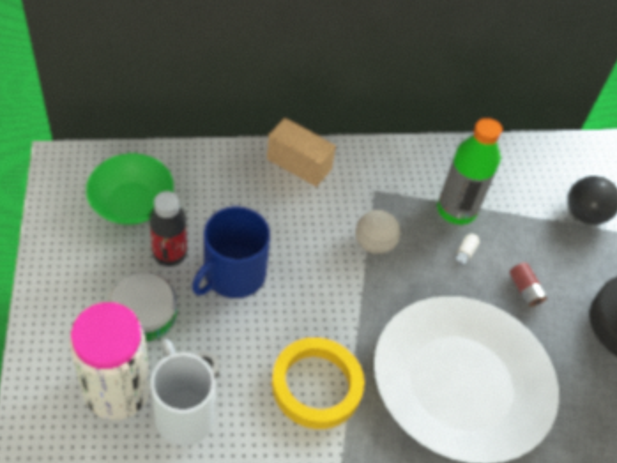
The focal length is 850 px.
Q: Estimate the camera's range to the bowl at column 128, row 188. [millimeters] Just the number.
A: 1170
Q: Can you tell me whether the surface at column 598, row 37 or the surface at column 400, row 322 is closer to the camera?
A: surface at column 400, row 322
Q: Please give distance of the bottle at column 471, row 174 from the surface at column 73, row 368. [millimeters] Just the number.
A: 548
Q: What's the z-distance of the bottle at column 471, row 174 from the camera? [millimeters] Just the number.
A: 1106
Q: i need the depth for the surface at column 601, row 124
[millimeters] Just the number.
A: 2278
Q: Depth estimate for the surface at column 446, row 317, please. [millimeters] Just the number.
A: 1094
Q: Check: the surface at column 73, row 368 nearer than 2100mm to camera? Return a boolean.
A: true
